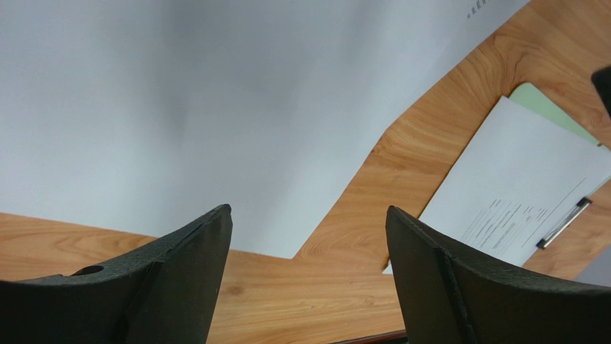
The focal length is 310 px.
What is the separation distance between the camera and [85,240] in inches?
7.44

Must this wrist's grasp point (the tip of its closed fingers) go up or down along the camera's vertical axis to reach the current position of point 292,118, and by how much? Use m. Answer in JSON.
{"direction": "up", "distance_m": 0.055}

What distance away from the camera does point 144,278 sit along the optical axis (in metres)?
0.069

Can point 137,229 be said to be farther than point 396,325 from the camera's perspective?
No

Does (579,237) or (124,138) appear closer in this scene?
(124,138)

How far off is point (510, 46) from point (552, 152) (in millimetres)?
172

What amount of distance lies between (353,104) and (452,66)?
0.263ft

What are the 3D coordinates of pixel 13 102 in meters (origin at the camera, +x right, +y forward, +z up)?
(-0.135, 0.139, 0.033)

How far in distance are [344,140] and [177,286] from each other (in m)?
0.159

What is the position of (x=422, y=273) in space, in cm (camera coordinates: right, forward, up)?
(3.7, 10.2, -3.3)

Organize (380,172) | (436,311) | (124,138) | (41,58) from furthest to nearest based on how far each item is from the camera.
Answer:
(380,172) → (124,138) → (41,58) → (436,311)

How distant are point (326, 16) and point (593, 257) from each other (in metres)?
0.776

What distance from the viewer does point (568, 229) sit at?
1.606 ft

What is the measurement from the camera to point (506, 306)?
6.0 cm

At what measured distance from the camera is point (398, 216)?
0.425 feet

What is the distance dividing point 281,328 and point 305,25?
0.297 metres

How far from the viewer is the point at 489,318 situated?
6.5 cm

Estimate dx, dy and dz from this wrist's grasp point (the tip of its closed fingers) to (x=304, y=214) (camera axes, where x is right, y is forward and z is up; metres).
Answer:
(-0.004, 0.099, -0.013)

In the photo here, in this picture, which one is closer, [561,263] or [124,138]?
[124,138]

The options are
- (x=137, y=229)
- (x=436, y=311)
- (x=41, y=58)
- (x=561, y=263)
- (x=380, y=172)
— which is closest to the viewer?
(x=436, y=311)

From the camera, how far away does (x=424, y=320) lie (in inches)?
3.95

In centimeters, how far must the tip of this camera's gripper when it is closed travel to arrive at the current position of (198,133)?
8.3

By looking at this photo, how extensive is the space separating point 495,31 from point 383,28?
0.095 meters

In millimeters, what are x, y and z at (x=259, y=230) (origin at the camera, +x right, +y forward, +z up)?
(-39, 239, -42)

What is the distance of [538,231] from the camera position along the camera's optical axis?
0.445m

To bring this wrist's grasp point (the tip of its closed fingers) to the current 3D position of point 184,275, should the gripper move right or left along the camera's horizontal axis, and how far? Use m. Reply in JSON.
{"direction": "left", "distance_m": 0.036}

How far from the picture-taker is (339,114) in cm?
20.8
